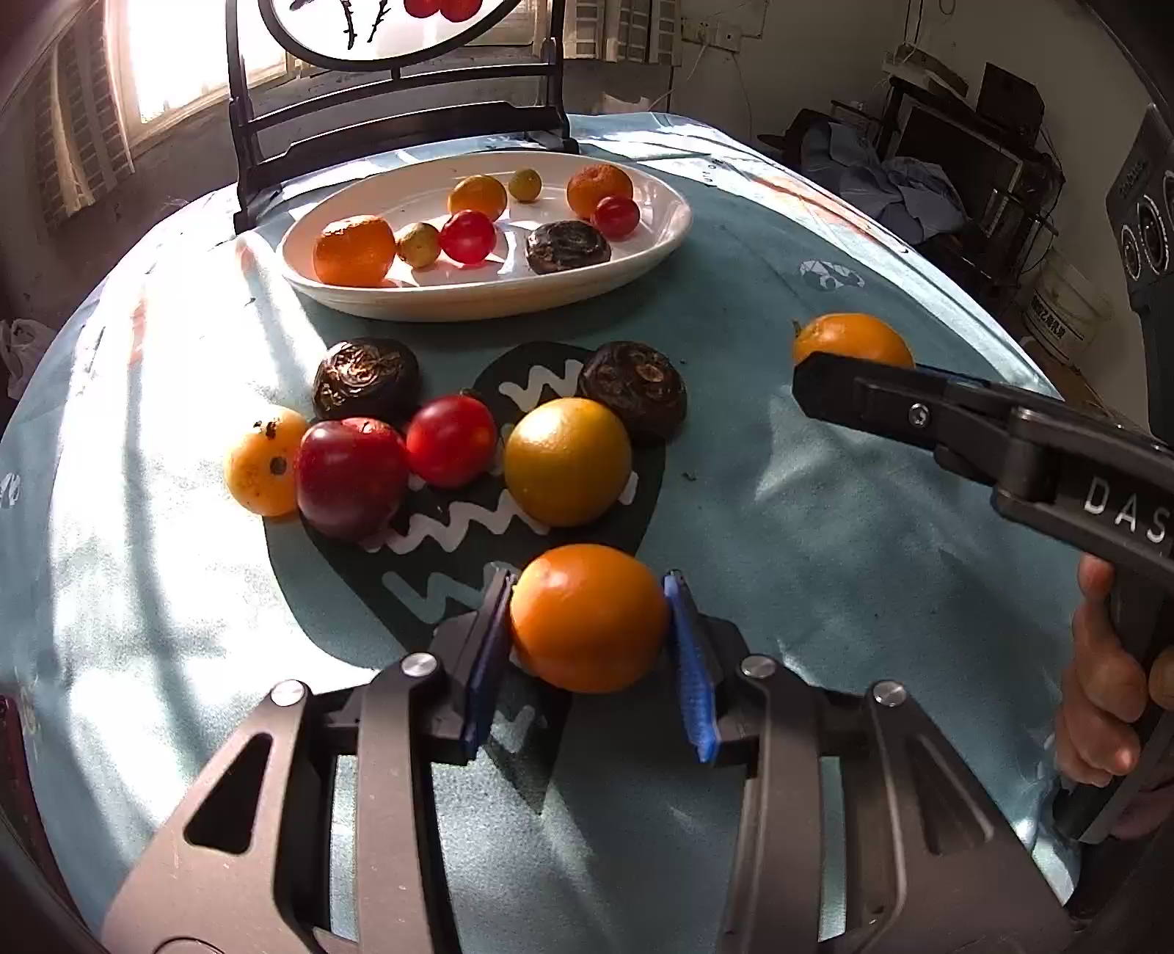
Query: If I'm looking through this camera, how far away is the tomato?
(A) 56.6 cm (B) 13.9 cm (C) 28.1 cm
Result: (B)
Query: If I'm looking through this camera, how far away is the tablecloth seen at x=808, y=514?
(A) 7.8 cm (B) 15.2 cm
Result: (B)
Query: If I'm looking through this camera, how far away is the dark heart?
(A) 27.5 cm (B) 4.1 cm (C) 14.5 cm (D) 7.7 cm
Result: (C)
Query: If I'm looking through this camera, how far away is the spotted yellow fruit?
(A) 12.1 cm (B) 25.2 cm
Result: (A)
Query: If I'm looking through this camera, how far away is the yellow-orange citrus?
(A) 19.0 cm (B) 12.7 cm (C) 8.4 cm
Result: (B)
Query: If I'm looking through this camera, how far away is the pale teal cloth?
(A) 24.0 cm (B) 34.5 cm (C) 49.6 cm (D) 16.7 cm
Result: (D)
Query: I'd like to know the width of the yellow-orange citrus.
(A) 7.3 cm (B) 13.6 cm (C) 4.0 cm
Result: (C)
